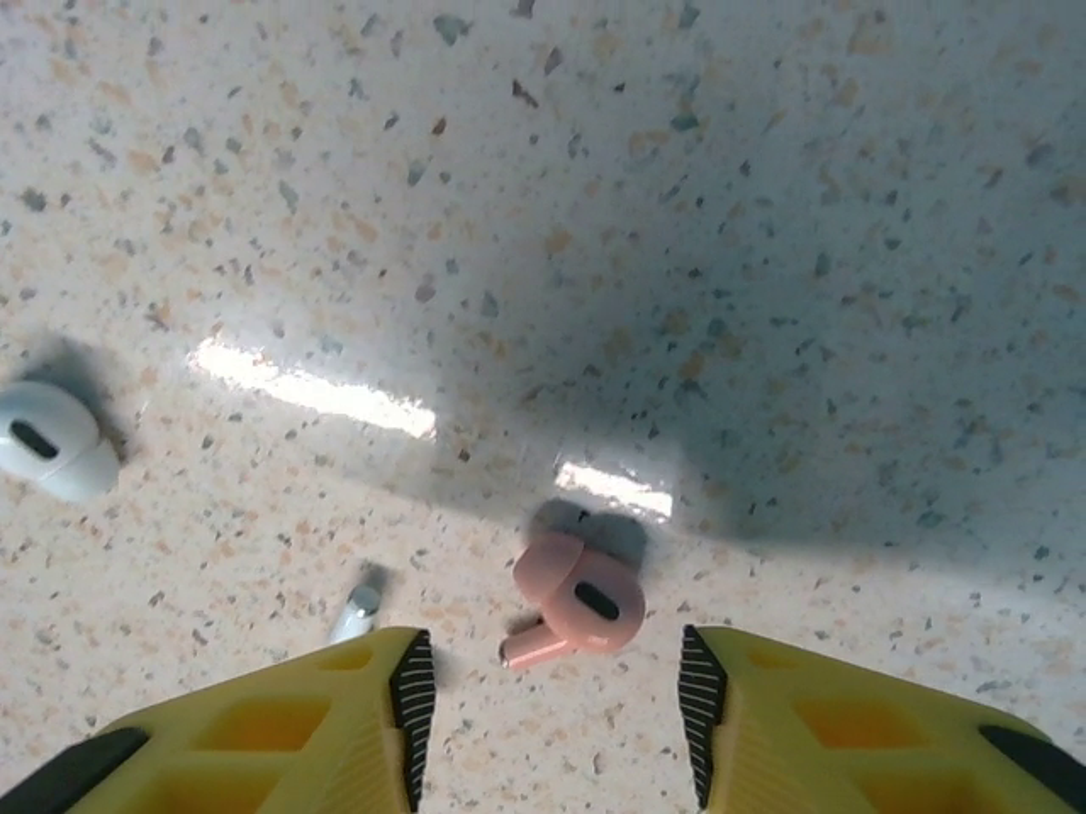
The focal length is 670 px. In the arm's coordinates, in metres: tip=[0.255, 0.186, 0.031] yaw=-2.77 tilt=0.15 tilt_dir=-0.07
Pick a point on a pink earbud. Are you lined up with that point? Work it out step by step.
Pink earbud: pixel (579, 606)
Where the gripper would land: (566, 597)
Offset right in the picture ≈ 0.002 m
Offset up in the picture ≈ -0.002 m
Picture right, in the arm's axes = (cos(yaw), sin(yaw)) = (cos(-2.77), sin(-2.77)) = (-0.932, -0.363)
Picture up, in the arm's axes = (-sin(yaw), cos(yaw)) = (0.363, -0.932)
Move = offset right × picture right + offset up × picture up = 0.002 × (-0.932, -0.363) + (-0.002) × (0.363, -0.932) = (-0.003, 0.001) m
Goal = tip + move = (0.255, 0.186) + (-0.003, 0.001) = (0.252, 0.187) m
Length of the move = √((-0.003)² + 0.001²) = 0.003 m
Lined up (within 0.02 m)? 0.003 < 0.02, so yes
